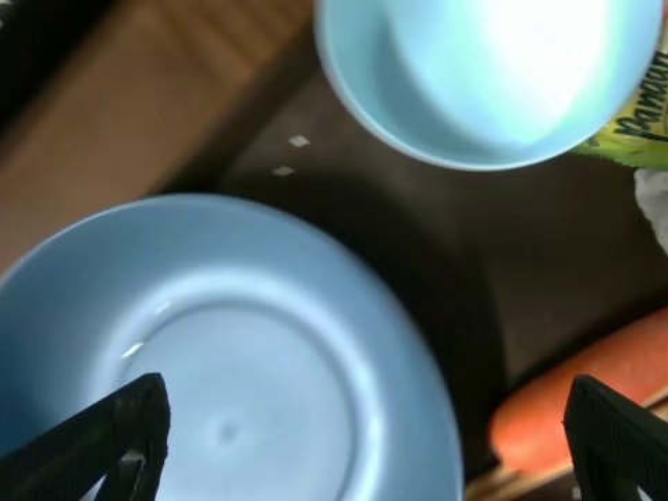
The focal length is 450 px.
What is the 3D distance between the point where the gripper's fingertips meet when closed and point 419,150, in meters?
0.10

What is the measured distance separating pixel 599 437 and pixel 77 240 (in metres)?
0.18

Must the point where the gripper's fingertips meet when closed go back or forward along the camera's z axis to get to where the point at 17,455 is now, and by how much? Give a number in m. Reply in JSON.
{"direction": "back", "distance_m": 0.027}

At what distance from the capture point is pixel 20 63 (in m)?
0.22

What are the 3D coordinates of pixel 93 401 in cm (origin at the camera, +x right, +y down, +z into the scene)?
(-10.9, 6.9, 21.7)

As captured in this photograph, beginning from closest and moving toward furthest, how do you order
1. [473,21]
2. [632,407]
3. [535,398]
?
1. [632,407]
2. [535,398]
3. [473,21]

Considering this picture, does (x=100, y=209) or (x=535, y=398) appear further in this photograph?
(x=100, y=209)

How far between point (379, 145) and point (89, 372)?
0.17 meters

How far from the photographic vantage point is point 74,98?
0.24 m

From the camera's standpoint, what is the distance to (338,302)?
7.59 inches

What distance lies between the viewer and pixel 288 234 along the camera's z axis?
18.1cm

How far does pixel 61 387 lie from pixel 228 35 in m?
0.18

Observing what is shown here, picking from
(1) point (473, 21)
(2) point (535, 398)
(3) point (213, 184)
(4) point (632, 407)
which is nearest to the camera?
(4) point (632, 407)

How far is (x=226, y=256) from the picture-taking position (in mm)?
199

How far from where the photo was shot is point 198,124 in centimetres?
22.7

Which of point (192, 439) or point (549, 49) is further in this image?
point (192, 439)

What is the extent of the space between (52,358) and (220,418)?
76 millimetres

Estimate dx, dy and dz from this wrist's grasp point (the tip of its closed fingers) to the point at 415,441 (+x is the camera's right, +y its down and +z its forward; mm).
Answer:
(25, 44, 87)

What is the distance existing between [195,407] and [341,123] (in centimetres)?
14.7

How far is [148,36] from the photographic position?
0.769ft

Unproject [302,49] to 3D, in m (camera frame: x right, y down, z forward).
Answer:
(-0.014, -0.095, 0.215)

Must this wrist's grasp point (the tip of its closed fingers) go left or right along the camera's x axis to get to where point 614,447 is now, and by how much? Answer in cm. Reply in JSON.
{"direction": "right", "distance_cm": 4.1}

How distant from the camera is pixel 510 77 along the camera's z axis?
7.54 inches

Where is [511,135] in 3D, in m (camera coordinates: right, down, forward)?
(0.078, -0.050, 0.190)

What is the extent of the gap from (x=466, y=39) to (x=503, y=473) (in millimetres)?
190

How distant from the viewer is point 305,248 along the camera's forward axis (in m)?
0.18

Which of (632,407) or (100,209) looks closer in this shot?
(632,407)
